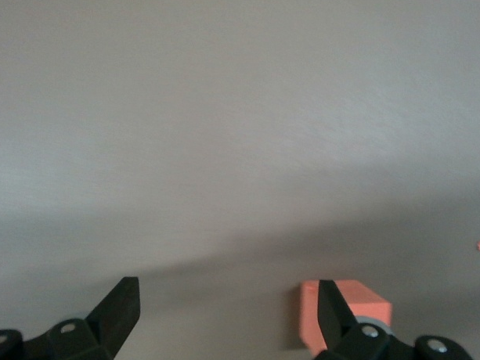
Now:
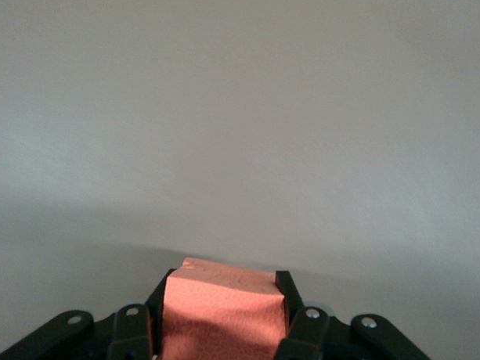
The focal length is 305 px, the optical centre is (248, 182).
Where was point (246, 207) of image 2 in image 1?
[230, 170]
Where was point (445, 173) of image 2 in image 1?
[387, 91]
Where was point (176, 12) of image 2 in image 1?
[104, 3]
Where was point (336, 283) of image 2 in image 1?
[322, 209]
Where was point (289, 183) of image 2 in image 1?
[260, 138]
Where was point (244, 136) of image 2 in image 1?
[209, 108]
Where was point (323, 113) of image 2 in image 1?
[272, 67]
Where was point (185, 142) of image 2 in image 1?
[157, 128]
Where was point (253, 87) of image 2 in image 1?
[202, 59]
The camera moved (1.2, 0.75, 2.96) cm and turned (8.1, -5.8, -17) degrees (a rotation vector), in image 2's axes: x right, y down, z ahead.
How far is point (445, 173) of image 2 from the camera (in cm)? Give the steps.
In image 1: (387, 91)
Lens distortion: small
With the camera's turn undone = (387, 91) rotated by (-8.1, 5.8, 17) degrees = (437, 182)
Disparity in y = 182 - 173 = 9 px, too small to triangulate
Depth ~ 27.6 cm
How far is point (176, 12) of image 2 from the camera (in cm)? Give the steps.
In image 1: (104, 3)
Lens distortion: small
With the camera's turn undone = (104, 3) rotated by (-8.1, 5.8, 17) degrees = (194, 35)
Disparity in y = 35 - 12 = 23 px
Pixels from centre = 35 - 182 = -147 px
Depth = (focal length * move down - pixels from centre * move ahead) / disparity = (305 * 0.75 - (-147) * 2.96) / 23 = (228.75 - (-435.12)) / 23 = 663.87 / 23 = 28.9 cm
